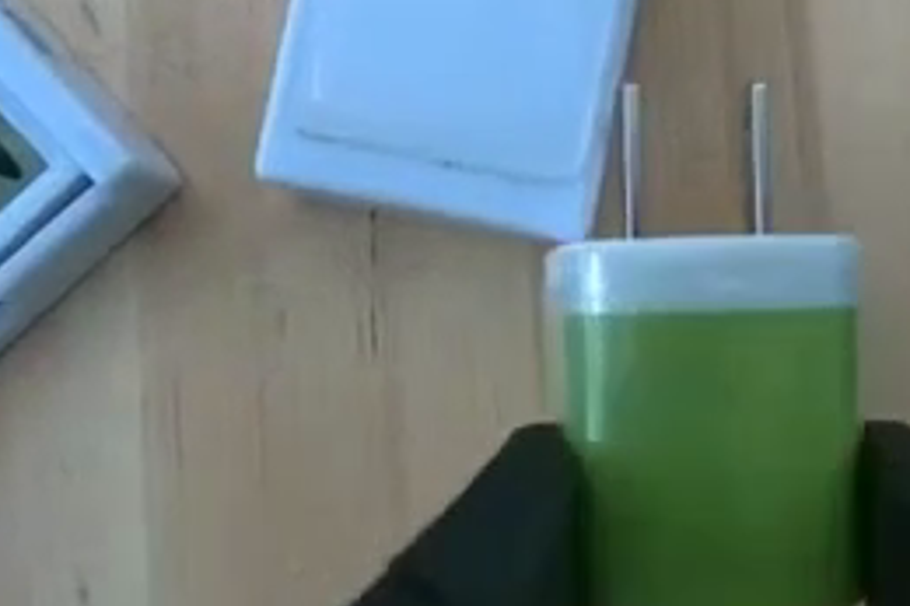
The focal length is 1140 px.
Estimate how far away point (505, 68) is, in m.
0.110
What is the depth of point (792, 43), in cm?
12.8
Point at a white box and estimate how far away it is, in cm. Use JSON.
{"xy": [453, 54], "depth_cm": 11.0}
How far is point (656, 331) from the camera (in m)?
0.099
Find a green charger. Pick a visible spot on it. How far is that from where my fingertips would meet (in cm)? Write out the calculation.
Where the fingertips would meet: pixel (727, 468), depth ~ 11.0 cm
Green charger: pixel (701, 324), depth ~ 9.9 cm
Ahead = object depth - fingertip depth = 9.9 - 11.0 = -1.1 cm
Right of the fingertips ~ -0.3 cm
Down from the fingertips ~ -1.4 cm
Total distance = sqrt(ahead**2 + right**2 + down**2) = sqrt((-1.1)**2 + (-0.3)**2 + (-1.4)**2) = 1.8 cm
